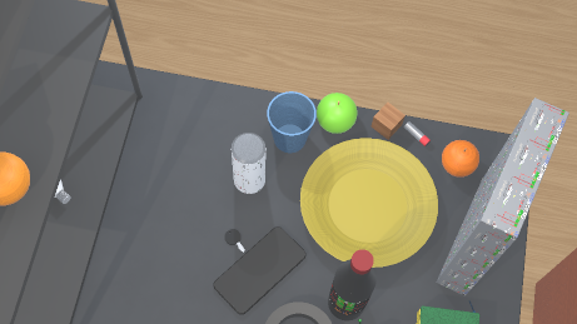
Quick one: depth of the can at 248,163? Answer in metres. Return JSON.
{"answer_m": 1.3}

So how far away from us is the plate at 369,202 in this picture? Answer in metres. Return JSON.
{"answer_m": 1.4}

Give me the depth of the spot at 382,119. Answer in metres. Return JSON.
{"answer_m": 1.4}

Is the spot at 203,146 in excess of 3 meters from the lens? Return JSON.
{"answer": false}

Tell me how far into the scene the spot at 65,99 sits, measured from the camera. Answer in metres. Return JSON.
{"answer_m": 1.1}

Tell me how far into the scene the spot at 492,126 sits, measured from the camera. Answer in metres. Return JSON.
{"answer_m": 2.4}

